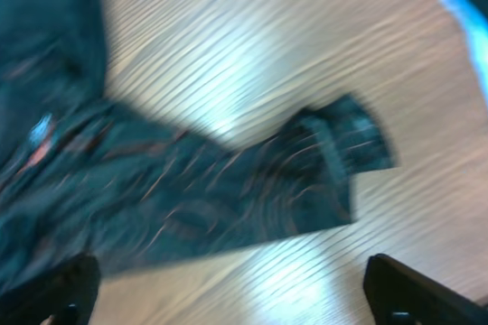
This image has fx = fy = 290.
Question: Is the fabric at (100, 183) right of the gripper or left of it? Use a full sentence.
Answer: For alignment with the fabric at (100, 183), the direction of travel is left.

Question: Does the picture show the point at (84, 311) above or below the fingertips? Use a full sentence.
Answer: In the picture, the point at (84, 311) is below the fingertips.

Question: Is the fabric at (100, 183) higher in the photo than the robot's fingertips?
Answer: Yes.

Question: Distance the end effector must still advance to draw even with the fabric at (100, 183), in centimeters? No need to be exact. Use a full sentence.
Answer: The fingertips would draw even with the fabric at (100, 183) after a forward move of 26 cm.

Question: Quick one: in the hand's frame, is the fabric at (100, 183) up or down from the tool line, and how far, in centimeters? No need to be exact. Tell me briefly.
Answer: Move 11 cm down.

